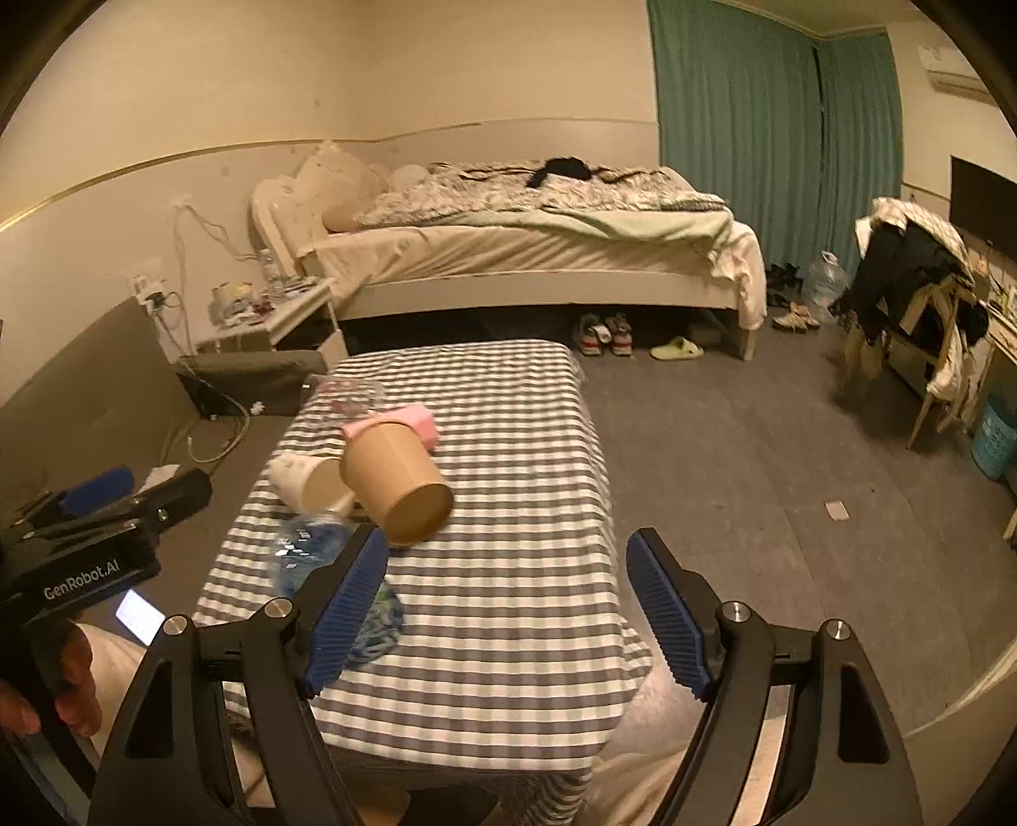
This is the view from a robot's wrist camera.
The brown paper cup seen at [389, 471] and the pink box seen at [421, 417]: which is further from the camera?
The pink box.

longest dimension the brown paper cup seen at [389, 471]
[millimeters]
Roughly 115 millimeters.

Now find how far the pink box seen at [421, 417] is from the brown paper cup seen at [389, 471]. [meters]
Roughly 0.11 meters.

